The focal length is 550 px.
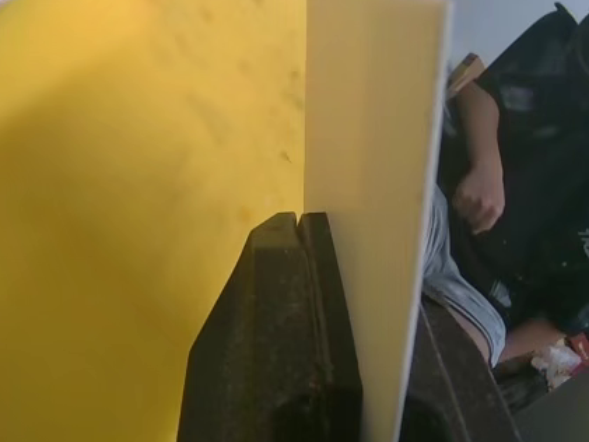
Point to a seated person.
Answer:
[558,183]

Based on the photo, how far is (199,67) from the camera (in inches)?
7.02

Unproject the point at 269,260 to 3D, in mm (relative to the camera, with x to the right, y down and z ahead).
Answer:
(-3, 5, 72)

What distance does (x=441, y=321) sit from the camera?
68 millimetres

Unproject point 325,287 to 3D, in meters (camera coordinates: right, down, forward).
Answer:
(0.004, 0.008, 0.067)

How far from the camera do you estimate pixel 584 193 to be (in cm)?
100.5

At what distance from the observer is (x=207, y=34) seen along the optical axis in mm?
191

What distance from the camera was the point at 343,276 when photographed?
67 mm

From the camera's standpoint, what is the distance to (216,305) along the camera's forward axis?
69 mm

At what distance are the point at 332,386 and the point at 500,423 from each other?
0.02 metres

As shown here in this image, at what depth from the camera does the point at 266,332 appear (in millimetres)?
63

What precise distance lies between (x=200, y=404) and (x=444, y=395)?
26mm

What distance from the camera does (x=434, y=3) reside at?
0.05 meters
